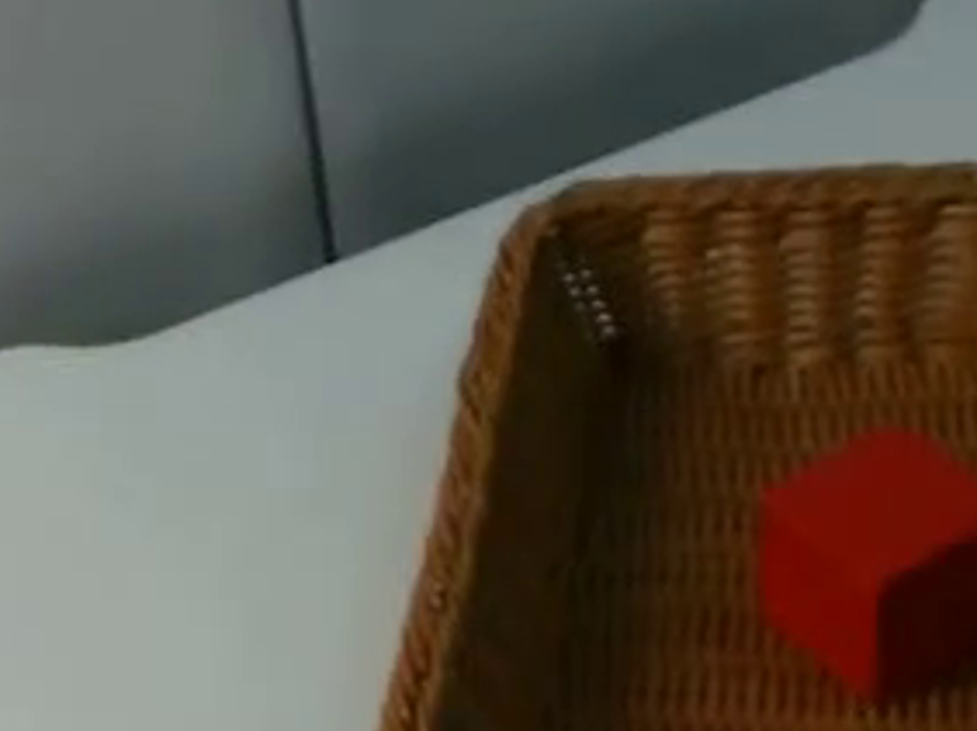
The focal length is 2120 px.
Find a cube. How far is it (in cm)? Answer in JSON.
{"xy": [878, 556], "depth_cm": 57.9}
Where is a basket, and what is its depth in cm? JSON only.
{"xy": [493, 427], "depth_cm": 64.1}
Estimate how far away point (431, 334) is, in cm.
78.6
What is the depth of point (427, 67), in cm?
86.3
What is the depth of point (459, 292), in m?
0.80
